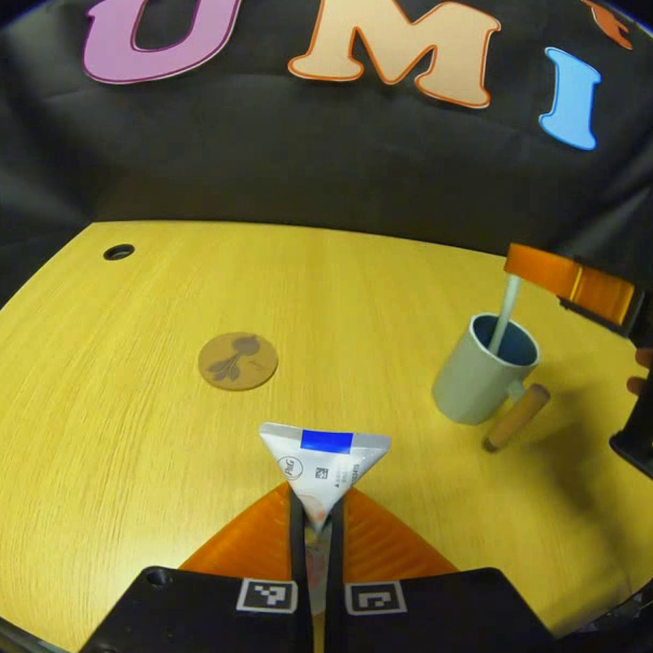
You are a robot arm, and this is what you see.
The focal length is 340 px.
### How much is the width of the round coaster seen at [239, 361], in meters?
0.085 meters

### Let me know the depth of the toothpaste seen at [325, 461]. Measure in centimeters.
12.5 centimeters

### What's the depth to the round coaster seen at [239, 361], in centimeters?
35.3 centimeters

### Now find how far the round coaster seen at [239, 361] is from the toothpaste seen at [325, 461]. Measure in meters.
0.246 meters

